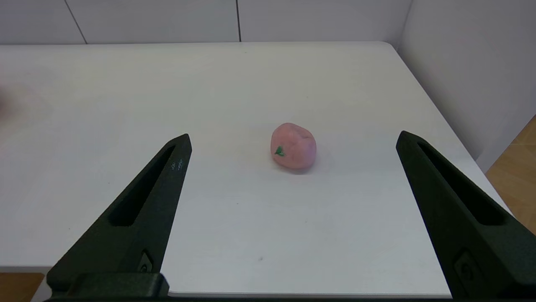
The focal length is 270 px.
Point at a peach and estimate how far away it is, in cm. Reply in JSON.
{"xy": [293, 147], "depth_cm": 31.5}
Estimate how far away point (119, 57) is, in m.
0.606
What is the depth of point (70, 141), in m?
0.391
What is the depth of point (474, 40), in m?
0.397
